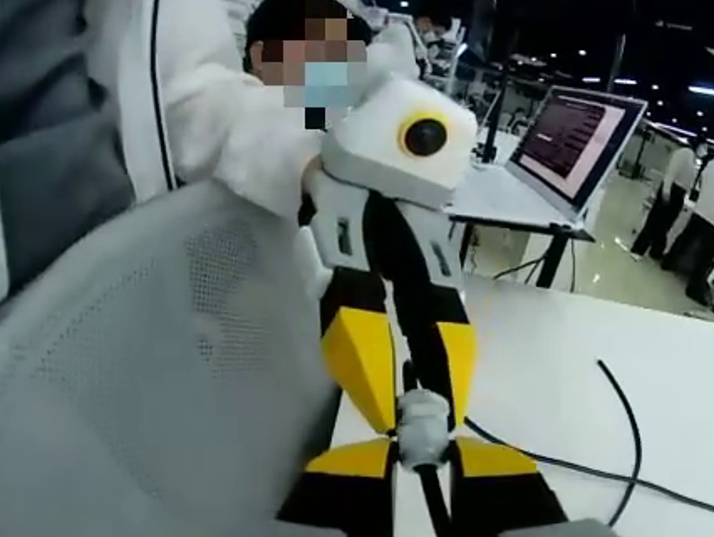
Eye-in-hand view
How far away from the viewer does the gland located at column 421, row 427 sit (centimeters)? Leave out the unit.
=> 11.3
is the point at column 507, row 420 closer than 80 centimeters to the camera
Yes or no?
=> Yes
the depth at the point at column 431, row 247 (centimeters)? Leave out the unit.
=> 18.5
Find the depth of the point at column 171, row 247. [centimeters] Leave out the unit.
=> 22.1
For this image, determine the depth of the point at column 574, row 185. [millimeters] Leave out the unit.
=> 508
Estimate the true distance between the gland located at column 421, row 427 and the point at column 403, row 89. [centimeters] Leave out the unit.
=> 14.8
